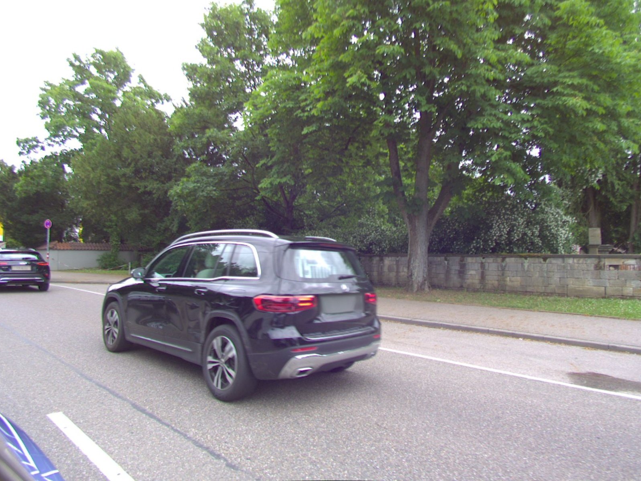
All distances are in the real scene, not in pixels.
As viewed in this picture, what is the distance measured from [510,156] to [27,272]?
14823mm

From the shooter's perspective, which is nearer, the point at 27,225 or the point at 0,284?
the point at 0,284

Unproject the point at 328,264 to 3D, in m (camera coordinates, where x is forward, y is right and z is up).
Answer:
(3.75, 0.08, -0.22)

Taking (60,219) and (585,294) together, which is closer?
(585,294)

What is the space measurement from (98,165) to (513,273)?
20.7m

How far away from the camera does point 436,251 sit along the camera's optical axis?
16.1 metres

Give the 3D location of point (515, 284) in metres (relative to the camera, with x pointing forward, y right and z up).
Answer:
(13.12, 6.52, -1.44)

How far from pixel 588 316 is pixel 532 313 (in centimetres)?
114

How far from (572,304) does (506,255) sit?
10.2ft

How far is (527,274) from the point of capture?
1298 centimetres

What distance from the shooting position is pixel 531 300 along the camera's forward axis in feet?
36.9

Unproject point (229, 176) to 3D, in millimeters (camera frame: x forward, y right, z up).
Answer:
(16733, -3771, 2597)

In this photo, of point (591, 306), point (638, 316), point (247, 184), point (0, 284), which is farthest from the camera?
point (247, 184)

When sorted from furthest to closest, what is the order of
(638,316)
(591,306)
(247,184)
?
(247,184) > (591,306) > (638,316)

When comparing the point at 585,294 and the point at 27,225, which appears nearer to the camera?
the point at 585,294

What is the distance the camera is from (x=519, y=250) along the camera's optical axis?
529 inches

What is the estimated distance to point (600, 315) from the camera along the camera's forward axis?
29.2 ft

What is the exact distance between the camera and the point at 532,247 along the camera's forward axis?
13.8 m

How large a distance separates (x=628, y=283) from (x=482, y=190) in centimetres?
612

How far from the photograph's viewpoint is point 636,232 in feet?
64.7

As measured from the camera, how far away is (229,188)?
61.5 ft

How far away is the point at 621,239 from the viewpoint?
76.9 feet

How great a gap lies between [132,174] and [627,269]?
75.1 feet
